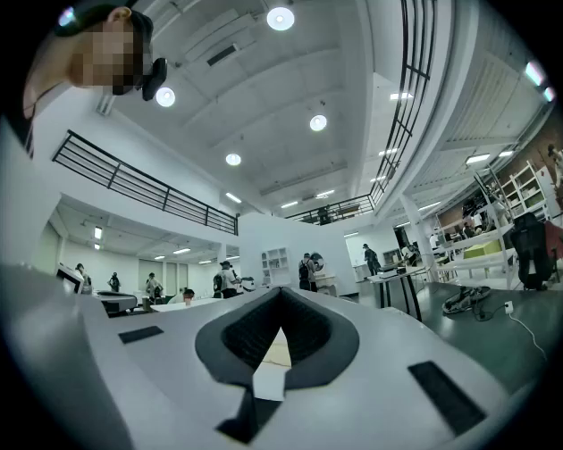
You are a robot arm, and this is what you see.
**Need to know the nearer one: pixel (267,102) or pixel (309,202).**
Pixel (267,102)

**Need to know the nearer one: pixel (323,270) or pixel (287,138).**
Pixel (323,270)

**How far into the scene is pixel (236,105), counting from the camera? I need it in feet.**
About 11.1 ft

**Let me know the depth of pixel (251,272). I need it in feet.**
About 15.3 ft

